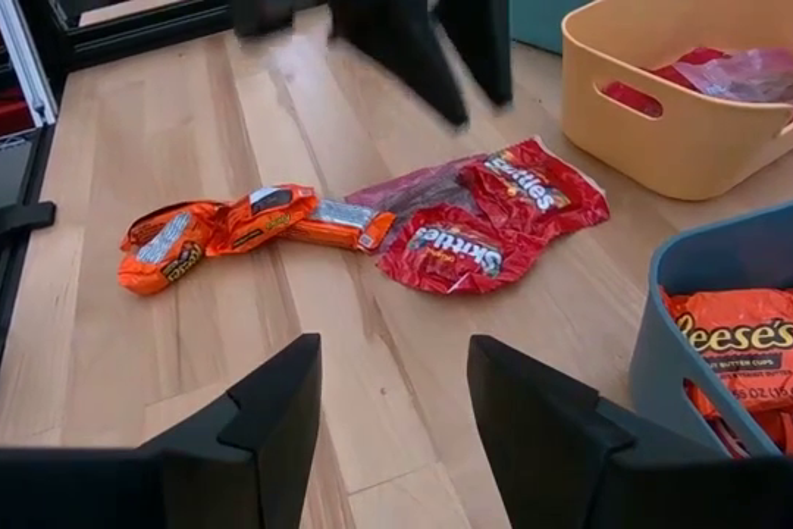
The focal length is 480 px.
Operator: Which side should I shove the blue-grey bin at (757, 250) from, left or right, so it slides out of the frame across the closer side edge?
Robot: left
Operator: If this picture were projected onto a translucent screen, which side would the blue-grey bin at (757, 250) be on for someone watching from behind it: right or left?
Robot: left
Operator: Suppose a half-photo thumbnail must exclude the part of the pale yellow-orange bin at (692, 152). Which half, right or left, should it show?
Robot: left
